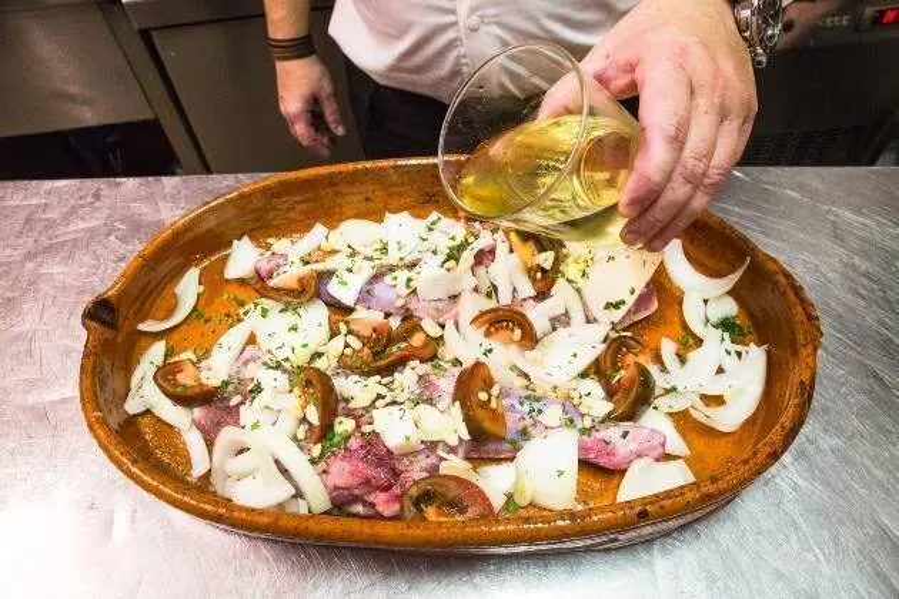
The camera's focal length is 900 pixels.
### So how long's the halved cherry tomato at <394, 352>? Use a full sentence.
At full length, the halved cherry tomato at <394, 352> measures close to 0.053 meters.

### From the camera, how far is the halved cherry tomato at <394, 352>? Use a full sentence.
The camera is separated from the halved cherry tomato at <394, 352> by 0.540 meters.

